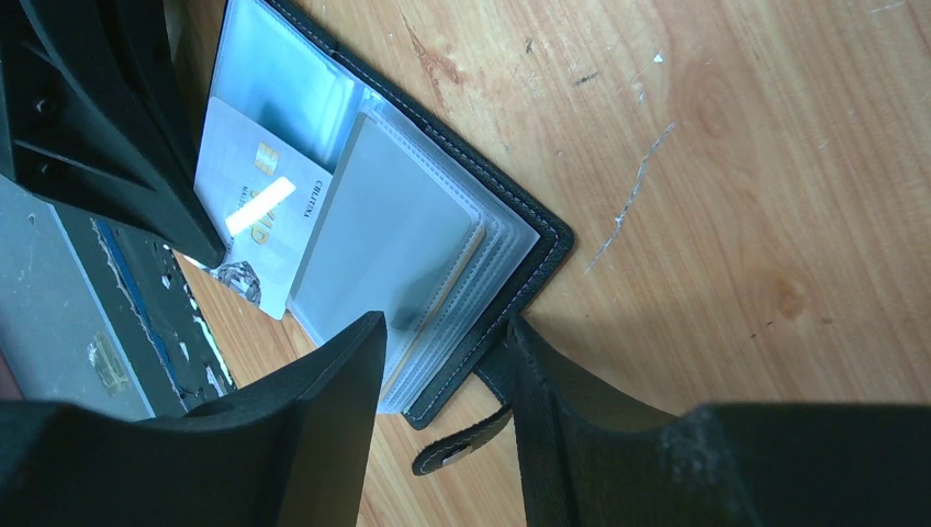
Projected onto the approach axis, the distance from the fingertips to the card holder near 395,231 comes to 0.020m.
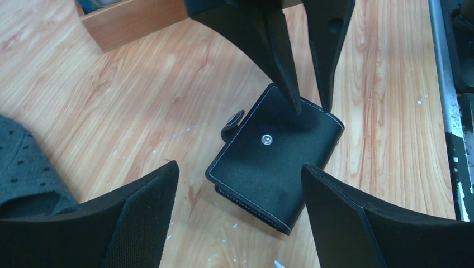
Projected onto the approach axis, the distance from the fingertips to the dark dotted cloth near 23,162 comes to 0.034m.
